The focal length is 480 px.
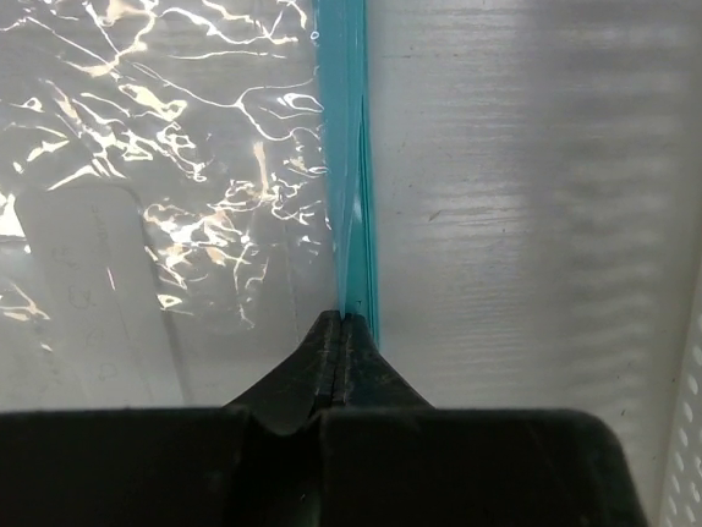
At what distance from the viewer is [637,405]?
0.543ft

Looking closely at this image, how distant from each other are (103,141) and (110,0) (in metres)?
0.034

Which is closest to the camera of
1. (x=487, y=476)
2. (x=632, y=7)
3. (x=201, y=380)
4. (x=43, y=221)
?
(x=487, y=476)

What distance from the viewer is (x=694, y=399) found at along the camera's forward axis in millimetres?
146

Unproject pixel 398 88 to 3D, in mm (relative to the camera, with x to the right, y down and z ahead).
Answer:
(12, -44, 121)

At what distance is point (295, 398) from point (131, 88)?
3.54 inches

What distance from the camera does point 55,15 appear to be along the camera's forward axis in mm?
114

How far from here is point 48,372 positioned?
6.22 inches

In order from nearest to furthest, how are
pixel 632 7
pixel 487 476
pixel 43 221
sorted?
pixel 487 476 → pixel 632 7 → pixel 43 221

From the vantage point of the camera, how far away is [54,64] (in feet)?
0.390

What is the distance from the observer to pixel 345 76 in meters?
0.117

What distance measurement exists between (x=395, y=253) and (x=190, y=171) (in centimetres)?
6.1

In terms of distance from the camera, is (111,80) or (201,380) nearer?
(111,80)

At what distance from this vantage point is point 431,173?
13.1cm

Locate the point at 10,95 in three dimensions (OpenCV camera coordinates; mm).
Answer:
(-86, -42, 122)

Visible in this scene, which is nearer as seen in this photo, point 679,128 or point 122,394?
point 679,128

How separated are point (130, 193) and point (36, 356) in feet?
0.224

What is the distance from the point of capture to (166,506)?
3.0 cm

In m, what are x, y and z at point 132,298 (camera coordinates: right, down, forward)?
(-0.066, 0.011, 0.146)

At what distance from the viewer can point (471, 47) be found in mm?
117

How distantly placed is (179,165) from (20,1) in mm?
49

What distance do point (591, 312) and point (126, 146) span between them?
0.476ft
